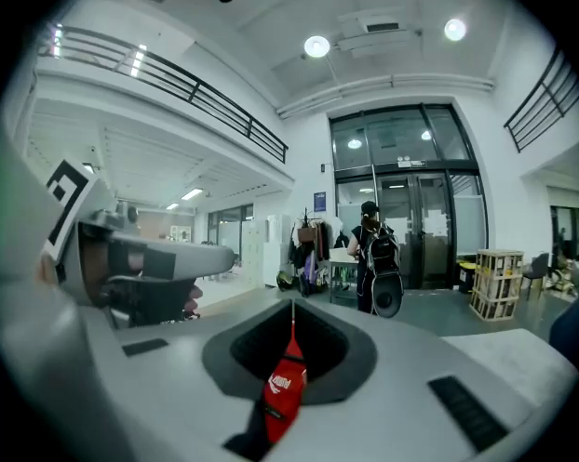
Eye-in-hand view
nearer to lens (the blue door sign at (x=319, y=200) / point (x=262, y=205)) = blue door sign at (x=319, y=200)
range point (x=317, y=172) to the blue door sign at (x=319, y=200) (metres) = 0.703
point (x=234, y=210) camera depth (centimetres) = 500.6
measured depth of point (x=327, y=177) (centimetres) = 303.2
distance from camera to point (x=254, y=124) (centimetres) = 266.0
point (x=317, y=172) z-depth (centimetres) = 316.1
